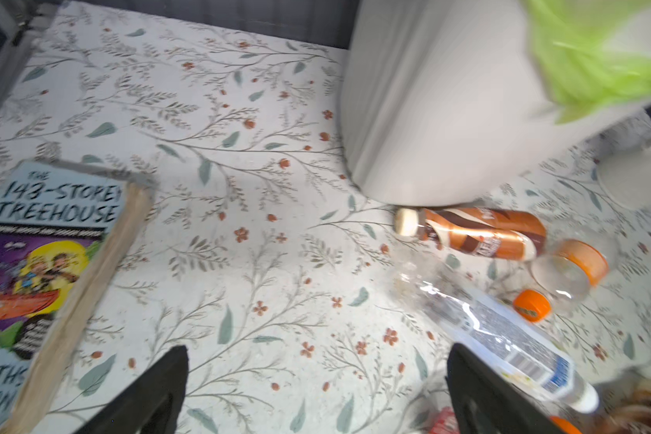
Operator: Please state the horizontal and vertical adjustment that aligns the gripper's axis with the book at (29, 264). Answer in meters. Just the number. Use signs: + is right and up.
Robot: [-0.249, -0.054]
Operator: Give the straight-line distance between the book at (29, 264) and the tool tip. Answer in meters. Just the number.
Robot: 0.284
